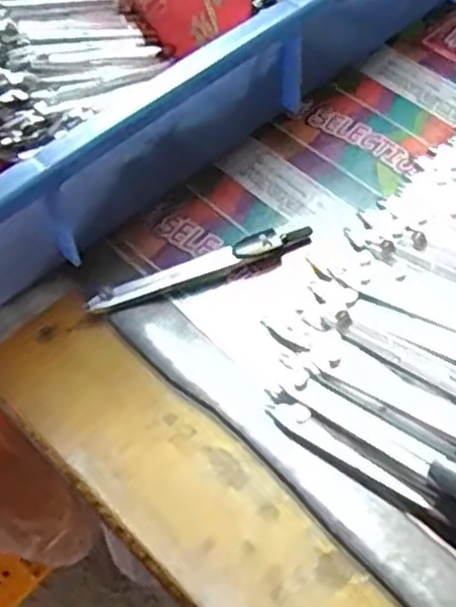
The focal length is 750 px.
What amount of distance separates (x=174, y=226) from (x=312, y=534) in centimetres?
16.7

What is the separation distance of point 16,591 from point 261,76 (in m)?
0.722

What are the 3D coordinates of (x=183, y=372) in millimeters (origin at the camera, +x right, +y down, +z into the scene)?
(-19, 30, 332)

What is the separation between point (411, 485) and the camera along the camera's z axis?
29.3cm

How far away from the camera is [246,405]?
1.054 feet

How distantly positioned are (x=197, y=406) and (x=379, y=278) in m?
0.100

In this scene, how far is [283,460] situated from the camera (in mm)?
303

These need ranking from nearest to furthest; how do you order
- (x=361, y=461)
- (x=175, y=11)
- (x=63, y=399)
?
1. (x=361, y=461)
2. (x=63, y=399)
3. (x=175, y=11)

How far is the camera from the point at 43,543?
63.9 cm

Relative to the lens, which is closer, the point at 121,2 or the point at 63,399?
the point at 63,399

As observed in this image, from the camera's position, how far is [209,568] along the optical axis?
286 millimetres

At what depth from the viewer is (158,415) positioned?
0.324 m

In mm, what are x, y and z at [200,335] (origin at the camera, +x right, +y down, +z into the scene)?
(-12, 14, 343)

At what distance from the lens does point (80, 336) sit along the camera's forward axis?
350 millimetres

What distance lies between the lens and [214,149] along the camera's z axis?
1.306 ft

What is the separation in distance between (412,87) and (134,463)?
0.267 metres

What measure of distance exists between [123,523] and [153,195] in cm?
16.5

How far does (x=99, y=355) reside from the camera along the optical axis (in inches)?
13.44

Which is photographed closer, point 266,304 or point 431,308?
point 431,308

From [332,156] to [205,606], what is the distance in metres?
0.238

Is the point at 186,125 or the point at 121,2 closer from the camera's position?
the point at 186,125

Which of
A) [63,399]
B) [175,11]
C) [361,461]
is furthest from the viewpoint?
[175,11]

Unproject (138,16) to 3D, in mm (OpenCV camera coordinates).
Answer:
(-52, -166, 427)
